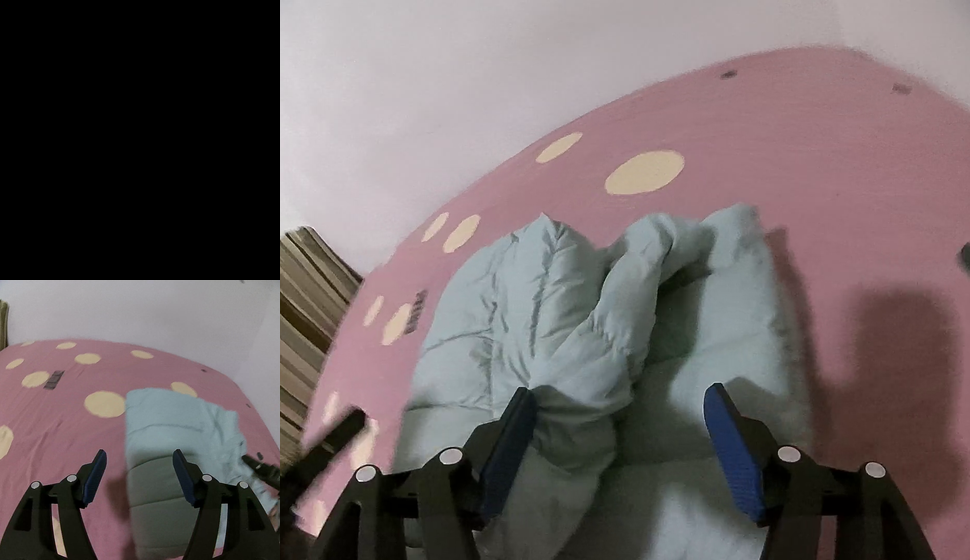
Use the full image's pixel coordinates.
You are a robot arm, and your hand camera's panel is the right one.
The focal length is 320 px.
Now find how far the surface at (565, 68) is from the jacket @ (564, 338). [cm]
73.4
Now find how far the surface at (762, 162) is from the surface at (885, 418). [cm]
28.4
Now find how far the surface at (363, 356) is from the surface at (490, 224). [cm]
43.2
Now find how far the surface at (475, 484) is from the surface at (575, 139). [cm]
64.3
